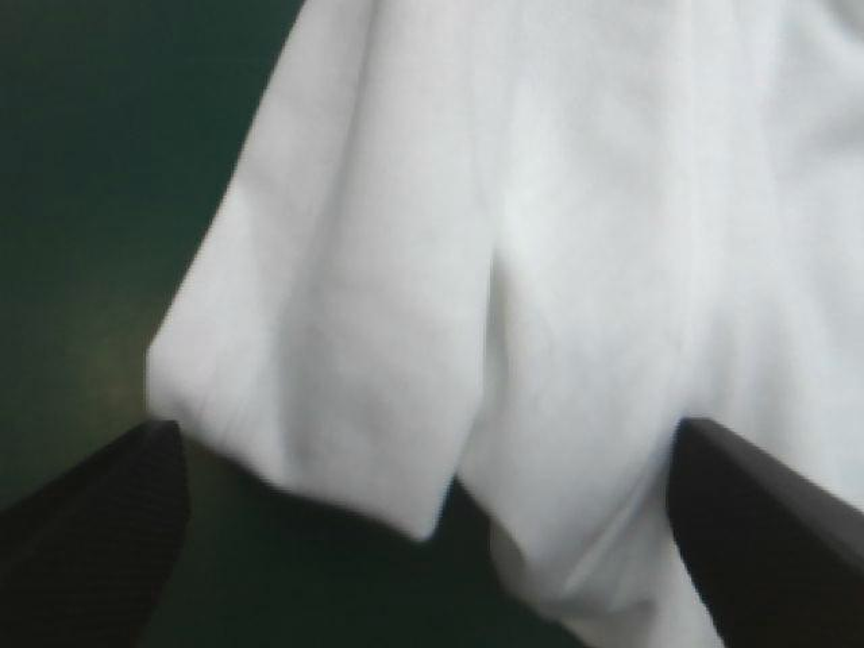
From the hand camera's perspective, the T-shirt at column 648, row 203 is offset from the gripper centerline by 42 millimeters up.
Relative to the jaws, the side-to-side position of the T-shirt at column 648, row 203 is 41 millimeters to the right.
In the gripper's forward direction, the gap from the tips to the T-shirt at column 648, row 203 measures 24 millimeters.
